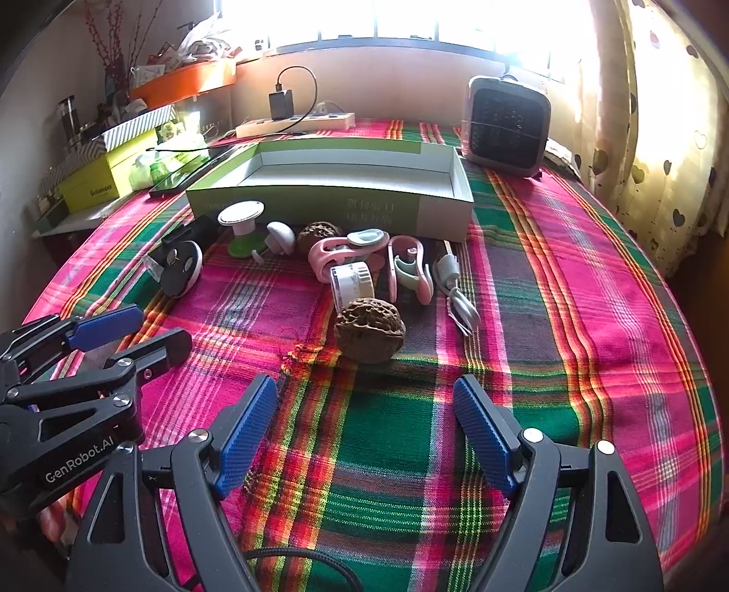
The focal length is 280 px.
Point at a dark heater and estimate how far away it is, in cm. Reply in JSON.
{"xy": [506, 125], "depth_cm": 26.6}
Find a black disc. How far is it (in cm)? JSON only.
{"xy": [182, 269], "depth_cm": 15.7}
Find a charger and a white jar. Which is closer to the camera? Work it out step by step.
Charger: pixel (281, 105), depth ≈ 45.6 cm
White jar: pixel (351, 285), depth ≈ 13.5 cm
Compare the depths: 13.5 < 45.6
Closer: white jar
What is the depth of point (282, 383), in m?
0.124
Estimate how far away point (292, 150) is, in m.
0.301
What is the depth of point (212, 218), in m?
0.220
